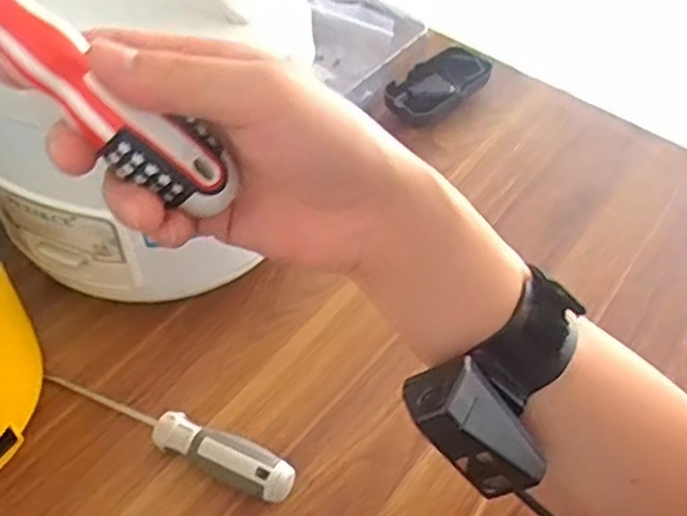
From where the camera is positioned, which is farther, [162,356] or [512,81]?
[512,81]

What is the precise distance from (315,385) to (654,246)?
0.300 metres

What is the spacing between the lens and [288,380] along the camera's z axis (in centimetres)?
46.0

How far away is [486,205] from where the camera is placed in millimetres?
607

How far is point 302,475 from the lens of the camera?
421 mm

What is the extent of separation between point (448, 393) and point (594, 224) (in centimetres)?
34.9

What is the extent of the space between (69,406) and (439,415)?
0.883 feet

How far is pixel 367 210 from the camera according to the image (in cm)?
27.5

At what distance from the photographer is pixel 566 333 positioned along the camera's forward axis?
1.015ft

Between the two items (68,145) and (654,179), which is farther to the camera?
(654,179)

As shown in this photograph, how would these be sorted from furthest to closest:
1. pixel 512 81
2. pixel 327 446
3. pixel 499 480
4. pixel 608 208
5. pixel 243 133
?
pixel 512 81 > pixel 608 208 > pixel 327 446 > pixel 499 480 > pixel 243 133

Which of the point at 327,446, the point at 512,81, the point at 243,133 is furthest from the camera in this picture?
the point at 512,81

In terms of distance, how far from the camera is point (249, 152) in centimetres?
26.4

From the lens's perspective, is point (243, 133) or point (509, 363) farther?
point (509, 363)

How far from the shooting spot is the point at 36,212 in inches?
16.12

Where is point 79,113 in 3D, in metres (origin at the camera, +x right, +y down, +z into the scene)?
(-0.095, -0.052, 0.257)

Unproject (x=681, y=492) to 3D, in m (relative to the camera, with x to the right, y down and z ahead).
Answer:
(0.159, 0.110, 0.318)

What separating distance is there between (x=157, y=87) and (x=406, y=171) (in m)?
0.097

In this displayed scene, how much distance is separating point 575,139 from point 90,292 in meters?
0.429

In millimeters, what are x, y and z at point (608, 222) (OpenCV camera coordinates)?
(221, -29, 573)

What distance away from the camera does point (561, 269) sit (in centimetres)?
55.7

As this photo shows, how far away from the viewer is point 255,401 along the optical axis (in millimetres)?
451

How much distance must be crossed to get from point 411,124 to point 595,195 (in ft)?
0.565
